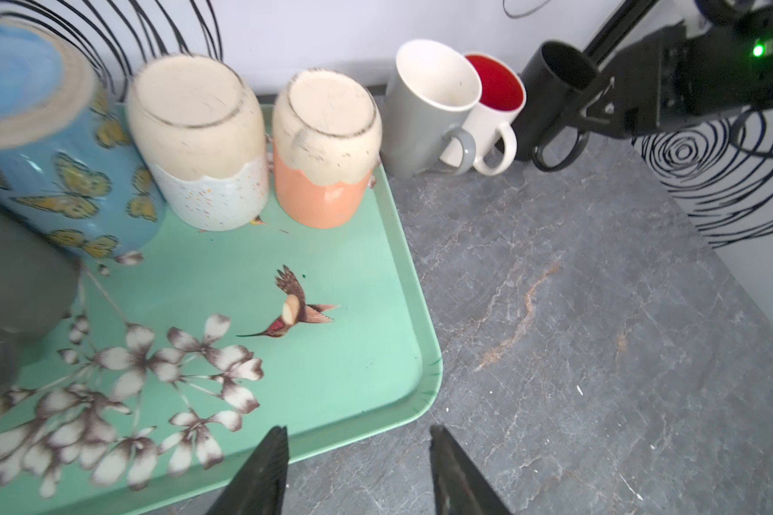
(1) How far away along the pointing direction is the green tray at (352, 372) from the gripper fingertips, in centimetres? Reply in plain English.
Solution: Projected onto the approach axis, the distance from the fingertips to the green tray at (352, 372) comes to 12.0cm.
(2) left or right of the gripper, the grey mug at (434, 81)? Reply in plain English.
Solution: To line up with the grey mug at (434, 81), the gripper must shift right.
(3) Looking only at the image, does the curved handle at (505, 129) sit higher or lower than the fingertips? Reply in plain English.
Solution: In the image, the curved handle at (505, 129) appears higher than the fingertips.
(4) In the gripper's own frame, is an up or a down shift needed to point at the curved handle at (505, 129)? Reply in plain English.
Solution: In gripper coordinates, the vertical direction toward the curved handle at (505, 129) is up.
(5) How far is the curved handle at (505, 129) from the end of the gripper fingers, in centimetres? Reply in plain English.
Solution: The curved handle at (505, 129) sits 31.6cm from the gripper's fingertips.
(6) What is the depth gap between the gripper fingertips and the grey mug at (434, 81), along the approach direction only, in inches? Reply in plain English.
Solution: For the fingertips to be even with the grey mug at (434, 81), the arm must advance 10.7in.
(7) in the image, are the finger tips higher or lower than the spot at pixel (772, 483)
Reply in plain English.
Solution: In the image, the finger tips appear higher than the spot at pixel (772, 483).
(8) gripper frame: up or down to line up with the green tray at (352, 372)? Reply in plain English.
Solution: In gripper coordinates, pointing straight at the green tray at (352, 372) requires the gripper to move down.
